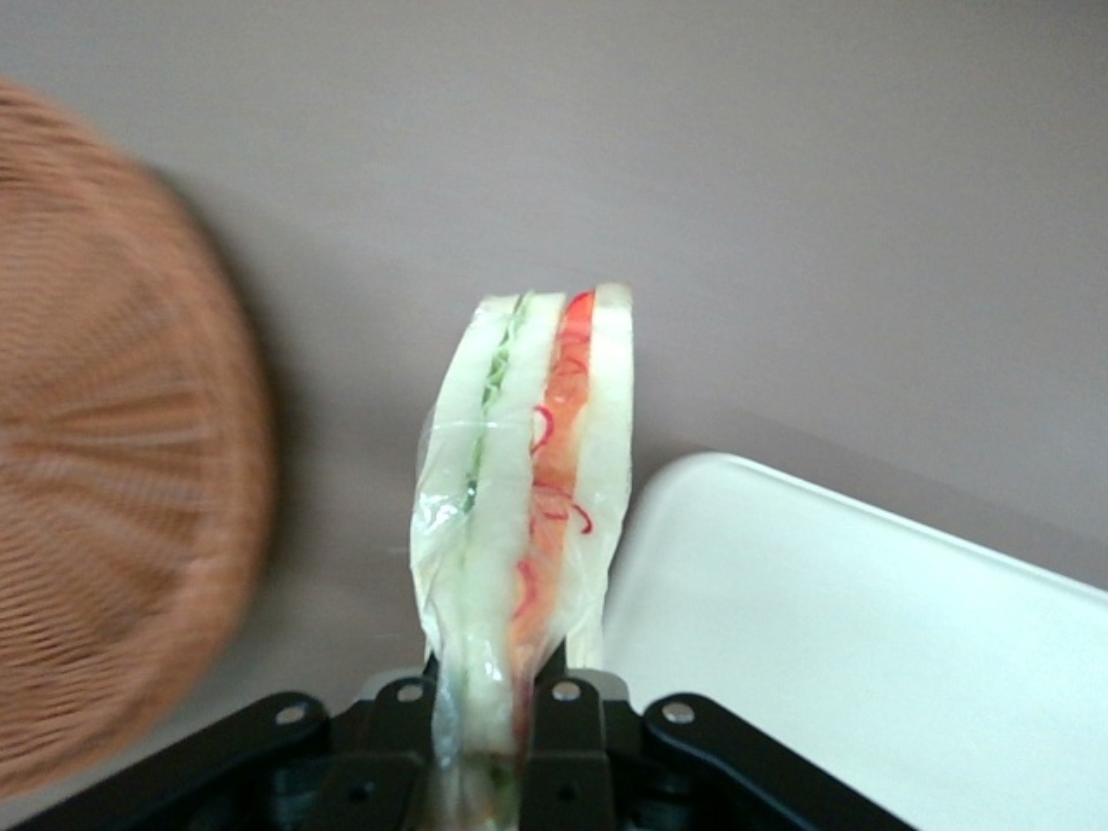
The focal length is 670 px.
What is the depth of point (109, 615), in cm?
30.1
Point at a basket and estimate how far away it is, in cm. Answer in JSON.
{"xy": [104, 452], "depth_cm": 29.4}
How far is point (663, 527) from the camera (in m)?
0.309
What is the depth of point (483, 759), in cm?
11.2
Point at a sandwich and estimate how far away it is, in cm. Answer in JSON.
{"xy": [525, 502], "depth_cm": 13.8}
